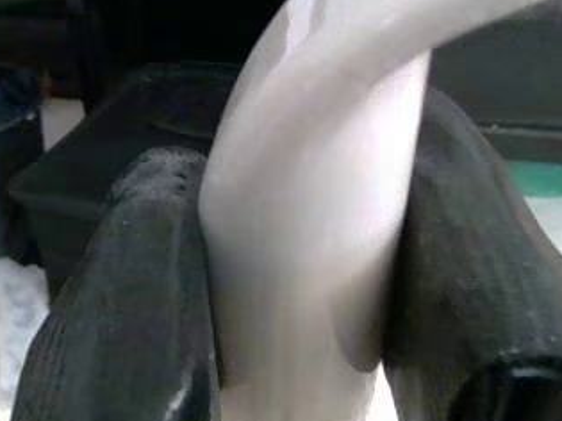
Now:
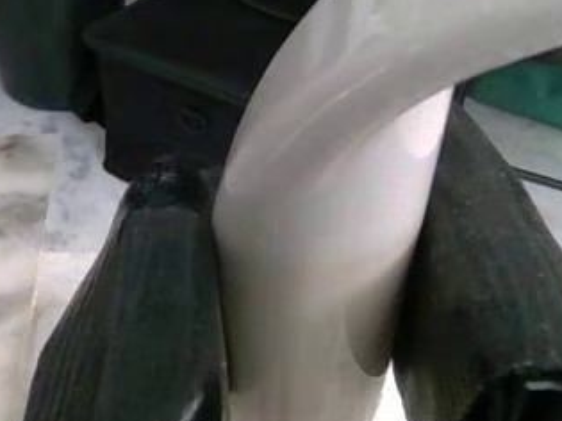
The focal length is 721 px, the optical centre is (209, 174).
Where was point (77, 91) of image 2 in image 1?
[10, 237]
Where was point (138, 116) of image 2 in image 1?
[75, 257]
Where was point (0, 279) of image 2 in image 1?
out of view
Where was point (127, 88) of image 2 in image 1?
[60, 232]
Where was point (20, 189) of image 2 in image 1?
out of view
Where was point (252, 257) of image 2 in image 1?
on the gripper
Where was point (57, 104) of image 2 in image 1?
out of view
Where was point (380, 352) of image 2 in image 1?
on the gripper
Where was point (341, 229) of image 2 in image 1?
moved
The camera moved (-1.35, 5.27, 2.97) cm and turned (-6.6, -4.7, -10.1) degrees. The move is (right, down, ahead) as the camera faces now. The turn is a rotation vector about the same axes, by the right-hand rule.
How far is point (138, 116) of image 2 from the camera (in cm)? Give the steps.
In image 1: (75, 257)
Lens distortion: small
With the camera's turn undone = (75, 257) rotated by (6.6, 4.7, 10.1) degrees = (131, 154)
Parallax in y = 154 − 116 = 38 px
Pixels from centre = 154 − 174 = -20 px
Depth = (focal length × move down − pixels from centre × move ahead) ÷ parallax = (721 × 5.27 − (-20) × 2.97) ÷ 38 = (3799.67 − (-59.4)) ÷ 38 = 3859.07 ÷ 38 = 101.6 cm
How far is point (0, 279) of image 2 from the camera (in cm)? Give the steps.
In image 1: out of view, so can't triangulate
Estimated depth ≈ 97.4 cm
